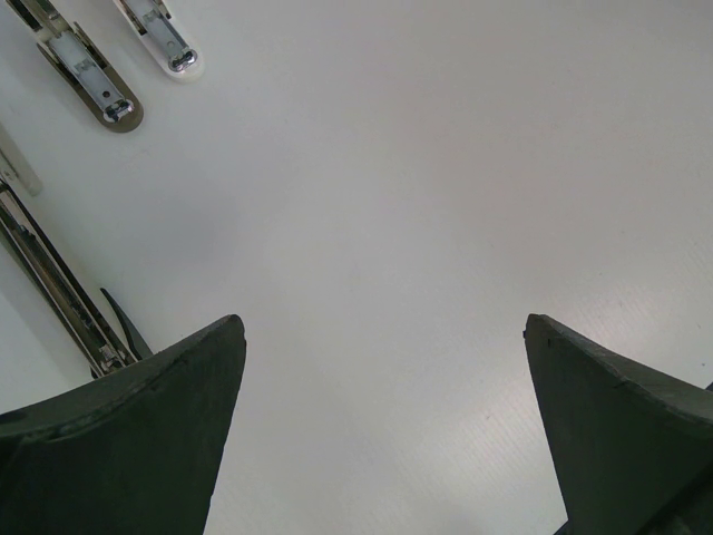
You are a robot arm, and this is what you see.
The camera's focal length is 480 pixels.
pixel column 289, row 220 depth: 32.7 cm
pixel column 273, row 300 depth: 32.1 cm
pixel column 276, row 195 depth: 32.7 cm
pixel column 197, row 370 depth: 11.5 cm
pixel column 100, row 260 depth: 31.4 cm
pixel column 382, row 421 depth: 32.0 cm
